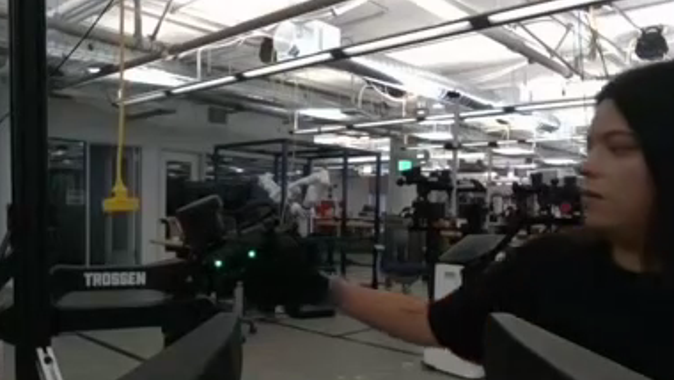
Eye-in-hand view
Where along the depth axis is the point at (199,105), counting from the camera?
approx. 5.304m
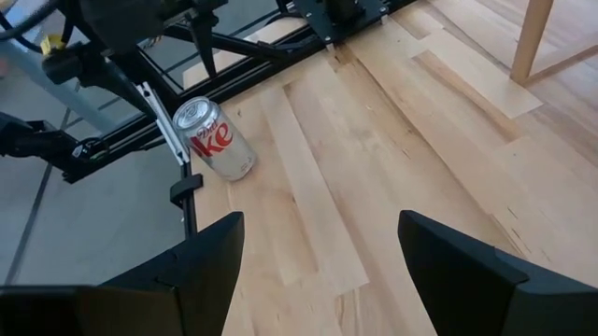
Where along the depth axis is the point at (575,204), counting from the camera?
approx. 0.287m
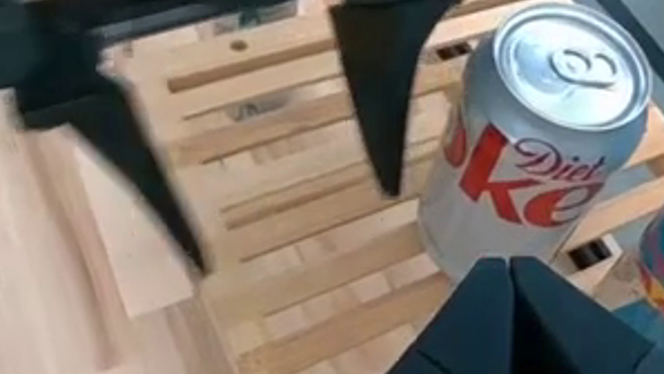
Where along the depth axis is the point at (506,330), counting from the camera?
approx. 0.078m
